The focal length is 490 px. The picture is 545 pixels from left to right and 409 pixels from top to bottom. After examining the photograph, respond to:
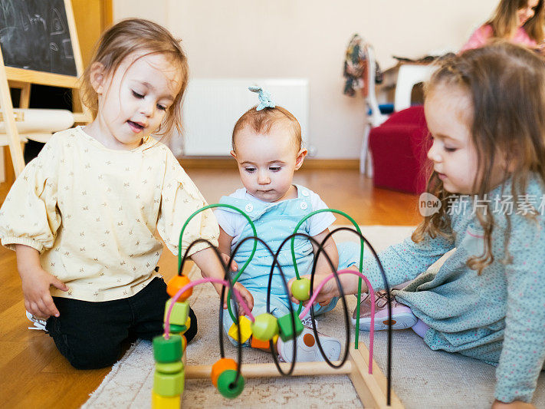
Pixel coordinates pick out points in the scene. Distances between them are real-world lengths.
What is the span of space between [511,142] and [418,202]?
32 cm

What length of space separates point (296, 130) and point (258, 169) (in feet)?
0.44

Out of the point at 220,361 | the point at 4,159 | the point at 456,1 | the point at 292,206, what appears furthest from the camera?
the point at 456,1

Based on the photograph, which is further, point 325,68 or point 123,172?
point 325,68

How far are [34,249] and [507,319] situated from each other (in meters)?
0.84

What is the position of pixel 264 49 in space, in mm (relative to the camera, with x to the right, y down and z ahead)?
(-74, -1377, 4369)

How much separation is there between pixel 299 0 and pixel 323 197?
2.23m

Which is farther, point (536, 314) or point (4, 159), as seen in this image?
point (4, 159)

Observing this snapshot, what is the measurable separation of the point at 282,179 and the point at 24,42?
5.09ft

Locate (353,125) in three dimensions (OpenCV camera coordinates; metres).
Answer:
(0.75, -0.73, 4.54)

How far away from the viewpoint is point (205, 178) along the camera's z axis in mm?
3720

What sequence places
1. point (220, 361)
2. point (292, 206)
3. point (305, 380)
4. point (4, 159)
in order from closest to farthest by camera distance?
point (220, 361) → point (305, 380) → point (292, 206) → point (4, 159)

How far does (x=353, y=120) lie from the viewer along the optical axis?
453 centimetres

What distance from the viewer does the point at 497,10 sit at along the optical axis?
8.59 feet

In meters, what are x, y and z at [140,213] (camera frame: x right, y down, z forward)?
(-0.27, 0.02, 1.00)

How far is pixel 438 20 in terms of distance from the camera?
14.0 ft

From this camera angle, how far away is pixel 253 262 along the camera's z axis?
1.15 m

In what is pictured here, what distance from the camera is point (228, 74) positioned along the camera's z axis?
4.42 m

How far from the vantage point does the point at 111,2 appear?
3.83 metres

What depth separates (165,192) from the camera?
1.01m

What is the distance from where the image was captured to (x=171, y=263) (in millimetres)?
1571

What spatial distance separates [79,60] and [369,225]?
1.67 metres

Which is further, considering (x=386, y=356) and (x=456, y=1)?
(x=456, y=1)
